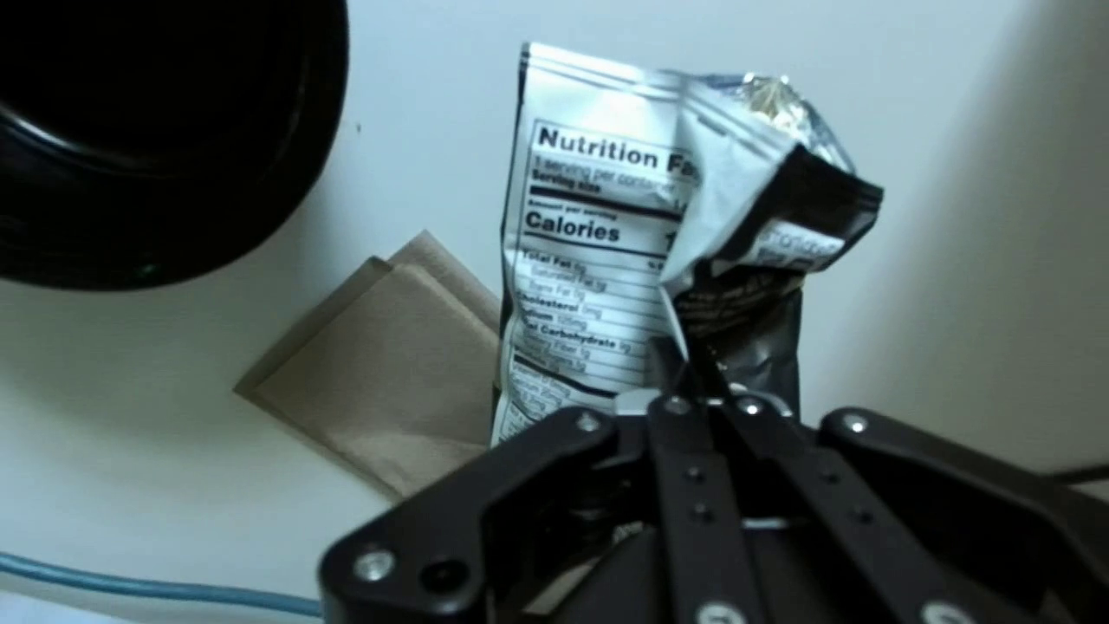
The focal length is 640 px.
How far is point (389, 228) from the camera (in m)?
0.25
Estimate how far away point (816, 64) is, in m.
0.22
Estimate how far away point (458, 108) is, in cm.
22.8
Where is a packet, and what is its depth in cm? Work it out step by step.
Position in the image: (648, 161)
Edges: (502, 242), (802, 277)
Apparent size = √((802 - 502)² + (277 - 242)²) = 302 px
Physical size ≈ 7.2 cm
Distance = focal length · physical size / apparent size = 640 · 7.2 / 302 = 15.3 cm
